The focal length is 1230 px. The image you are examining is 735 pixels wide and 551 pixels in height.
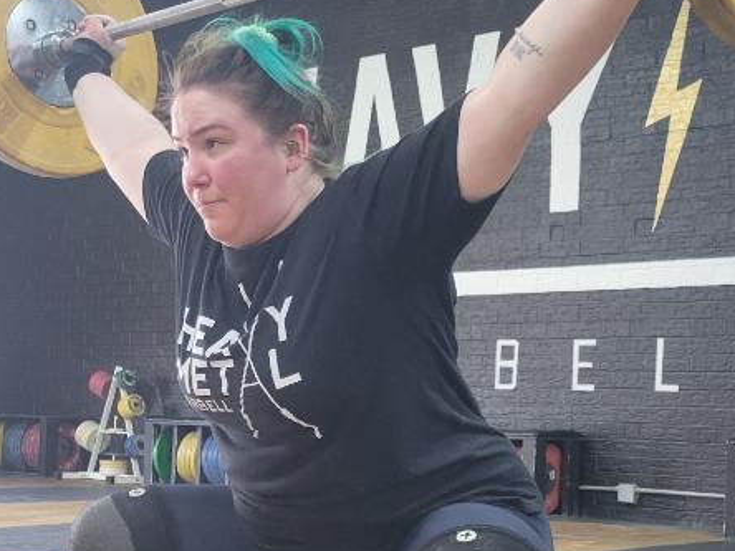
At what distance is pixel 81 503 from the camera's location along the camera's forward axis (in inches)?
239

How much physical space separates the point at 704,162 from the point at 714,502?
1.57m

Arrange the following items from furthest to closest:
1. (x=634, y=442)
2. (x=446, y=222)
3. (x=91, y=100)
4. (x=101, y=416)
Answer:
(x=101, y=416)
(x=634, y=442)
(x=91, y=100)
(x=446, y=222)

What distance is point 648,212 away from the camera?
5825 millimetres

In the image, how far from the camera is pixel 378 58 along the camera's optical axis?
23.1 ft

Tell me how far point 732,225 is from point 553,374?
1203mm

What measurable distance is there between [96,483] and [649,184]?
3954 millimetres

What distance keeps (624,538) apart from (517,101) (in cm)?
410

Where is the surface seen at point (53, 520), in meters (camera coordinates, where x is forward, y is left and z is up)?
(5.32, 1.33, -1.05)

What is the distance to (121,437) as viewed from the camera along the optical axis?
8.24m

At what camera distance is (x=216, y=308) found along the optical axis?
5.11 feet

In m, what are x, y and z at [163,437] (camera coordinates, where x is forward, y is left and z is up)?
(7.40, 1.21, -0.97)

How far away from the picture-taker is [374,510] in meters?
1.40

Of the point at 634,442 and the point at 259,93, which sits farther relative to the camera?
the point at 634,442

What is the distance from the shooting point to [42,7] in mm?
2876

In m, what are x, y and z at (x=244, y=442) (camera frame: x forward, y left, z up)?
(1.52, 0.15, -0.21)

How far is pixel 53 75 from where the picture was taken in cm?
278

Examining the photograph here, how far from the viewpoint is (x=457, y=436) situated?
56.5 inches

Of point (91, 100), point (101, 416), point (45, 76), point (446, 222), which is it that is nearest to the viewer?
point (446, 222)

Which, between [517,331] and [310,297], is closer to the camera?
[310,297]

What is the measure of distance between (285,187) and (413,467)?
0.38 metres

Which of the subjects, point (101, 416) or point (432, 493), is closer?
point (432, 493)

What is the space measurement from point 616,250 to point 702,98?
826 millimetres
